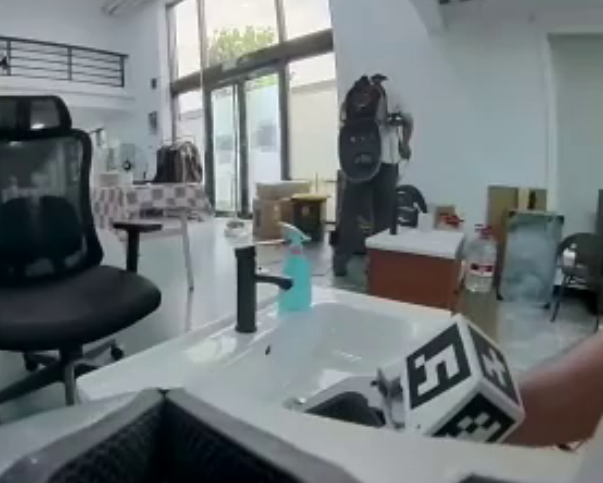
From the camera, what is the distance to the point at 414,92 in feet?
12.397

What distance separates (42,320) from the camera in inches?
23.59

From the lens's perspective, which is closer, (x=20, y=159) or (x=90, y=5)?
(x=20, y=159)

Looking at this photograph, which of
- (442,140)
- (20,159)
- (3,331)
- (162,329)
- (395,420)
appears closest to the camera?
(395,420)

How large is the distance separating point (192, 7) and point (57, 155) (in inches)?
227.55

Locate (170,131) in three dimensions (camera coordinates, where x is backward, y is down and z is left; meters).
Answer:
(-5.571, -2.077, 2.286)

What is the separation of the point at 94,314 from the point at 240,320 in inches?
15.18

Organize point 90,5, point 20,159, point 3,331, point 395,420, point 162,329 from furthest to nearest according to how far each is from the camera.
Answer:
point 90,5
point 162,329
point 20,159
point 3,331
point 395,420

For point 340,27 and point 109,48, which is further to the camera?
point 109,48

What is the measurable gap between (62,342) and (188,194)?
4.853 ft

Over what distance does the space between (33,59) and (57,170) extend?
540.7 centimetres

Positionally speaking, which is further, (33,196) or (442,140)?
(442,140)

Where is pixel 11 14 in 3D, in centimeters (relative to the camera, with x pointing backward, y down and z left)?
(-336.5, -407.7, 446.1)

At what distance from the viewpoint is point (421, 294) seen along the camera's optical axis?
1.657 meters

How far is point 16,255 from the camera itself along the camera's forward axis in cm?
81.8

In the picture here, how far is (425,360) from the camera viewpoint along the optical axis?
266 millimetres

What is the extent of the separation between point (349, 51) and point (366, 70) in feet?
1.131

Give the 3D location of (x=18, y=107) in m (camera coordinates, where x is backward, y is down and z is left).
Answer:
(-0.822, -0.508, 0.967)

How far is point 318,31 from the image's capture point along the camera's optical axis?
433.1 cm

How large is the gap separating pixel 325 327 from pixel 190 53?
6.052 metres

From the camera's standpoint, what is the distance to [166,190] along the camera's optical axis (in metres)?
1.848

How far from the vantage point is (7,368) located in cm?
94.7

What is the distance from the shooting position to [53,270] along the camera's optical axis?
93.5 cm
